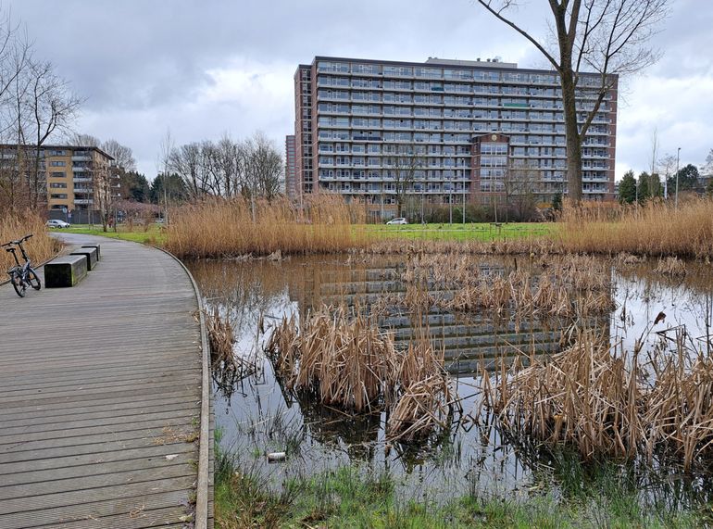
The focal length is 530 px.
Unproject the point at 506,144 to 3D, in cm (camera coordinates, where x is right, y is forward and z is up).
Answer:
(2164, 7644, 1731)

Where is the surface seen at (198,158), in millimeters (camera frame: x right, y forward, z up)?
(-18453, 62125, 12338)

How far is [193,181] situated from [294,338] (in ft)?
184

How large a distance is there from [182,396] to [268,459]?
766 mm

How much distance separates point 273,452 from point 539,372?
6.76 ft

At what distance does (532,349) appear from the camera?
4.32m

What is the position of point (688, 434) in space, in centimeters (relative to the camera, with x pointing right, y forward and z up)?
(209, 335, -107)

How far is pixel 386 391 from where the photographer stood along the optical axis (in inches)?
178

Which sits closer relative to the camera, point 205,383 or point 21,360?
point 205,383

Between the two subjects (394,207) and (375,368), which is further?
(394,207)

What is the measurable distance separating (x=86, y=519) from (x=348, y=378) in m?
2.49

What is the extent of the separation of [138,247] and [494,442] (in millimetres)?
17072

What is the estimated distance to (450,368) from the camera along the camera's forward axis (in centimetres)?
547

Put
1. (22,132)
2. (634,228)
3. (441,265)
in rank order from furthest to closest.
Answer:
(22,132) → (634,228) → (441,265)

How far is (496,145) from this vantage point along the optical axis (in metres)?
76.0

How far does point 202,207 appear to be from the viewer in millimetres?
17562

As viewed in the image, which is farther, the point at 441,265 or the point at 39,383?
the point at 441,265

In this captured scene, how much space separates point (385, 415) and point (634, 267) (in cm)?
1164

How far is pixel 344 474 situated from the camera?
10.9 feet

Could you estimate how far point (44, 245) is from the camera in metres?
14.1

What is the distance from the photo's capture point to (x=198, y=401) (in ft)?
12.0

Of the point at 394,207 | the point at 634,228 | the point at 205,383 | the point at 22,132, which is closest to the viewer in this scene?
the point at 205,383

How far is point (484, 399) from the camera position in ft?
13.8
